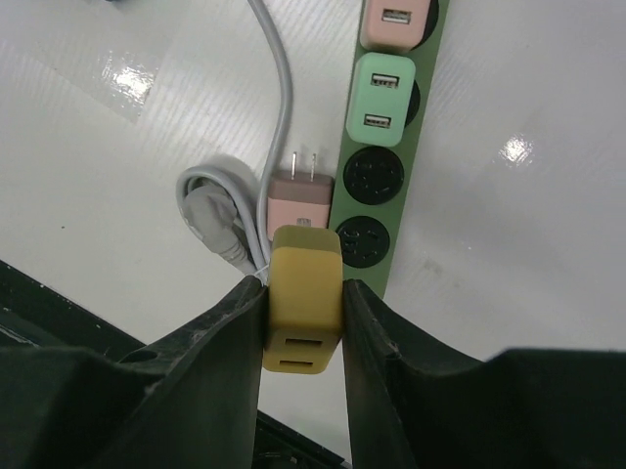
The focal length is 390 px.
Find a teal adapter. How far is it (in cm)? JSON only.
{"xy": [383, 78], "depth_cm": 17.2}
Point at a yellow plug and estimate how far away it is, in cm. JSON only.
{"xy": [305, 321], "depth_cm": 12.5}
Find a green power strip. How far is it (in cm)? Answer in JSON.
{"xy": [366, 224], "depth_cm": 24.7}
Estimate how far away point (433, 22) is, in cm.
19.9
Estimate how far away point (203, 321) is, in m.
0.092
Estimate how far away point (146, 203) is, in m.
0.285
